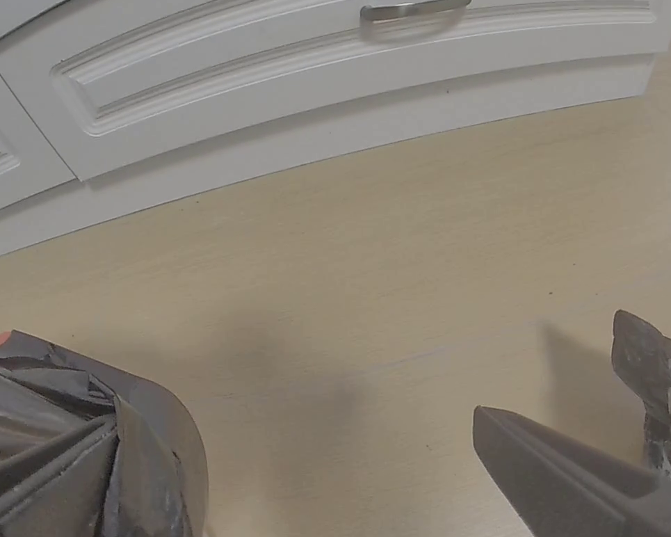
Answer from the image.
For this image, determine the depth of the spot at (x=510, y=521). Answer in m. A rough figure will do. 0.21 metres
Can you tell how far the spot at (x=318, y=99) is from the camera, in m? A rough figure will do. 0.35 metres
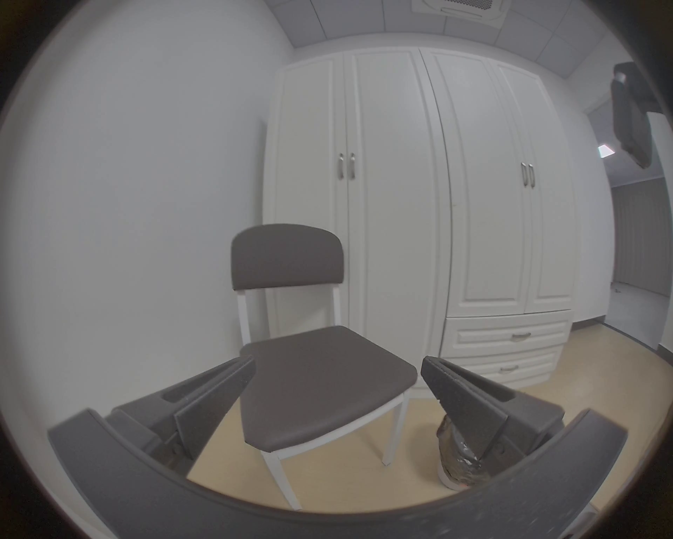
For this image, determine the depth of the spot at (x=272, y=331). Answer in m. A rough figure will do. 0.85 metres
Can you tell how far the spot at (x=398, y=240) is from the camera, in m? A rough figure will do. 0.66 metres
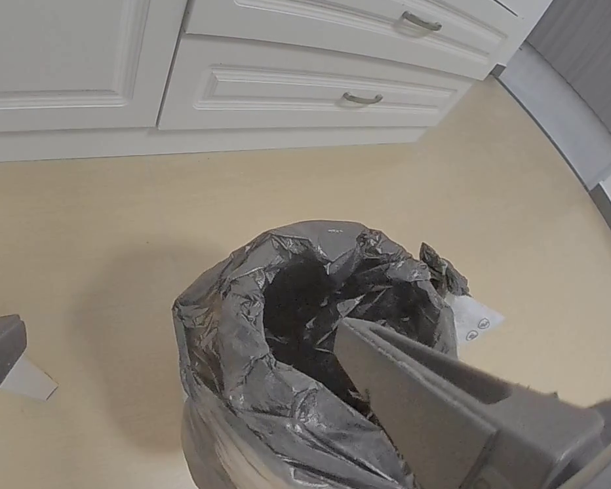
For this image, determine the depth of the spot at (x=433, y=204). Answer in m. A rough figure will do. 0.91 metres
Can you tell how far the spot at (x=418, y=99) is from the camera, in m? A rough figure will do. 0.78 metres
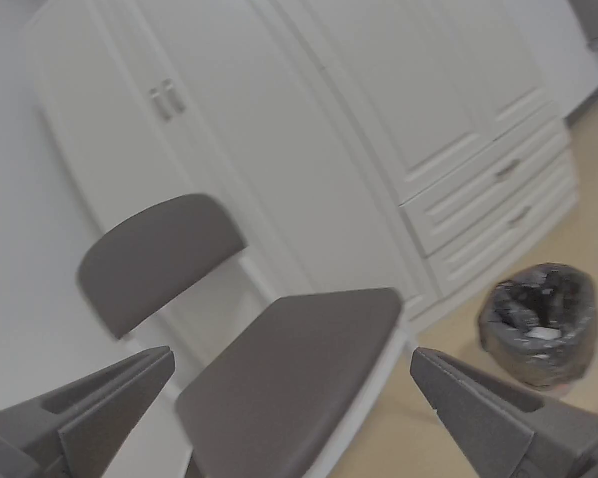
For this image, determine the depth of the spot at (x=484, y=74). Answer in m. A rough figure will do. 0.63 metres
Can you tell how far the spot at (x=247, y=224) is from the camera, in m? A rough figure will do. 0.71 metres
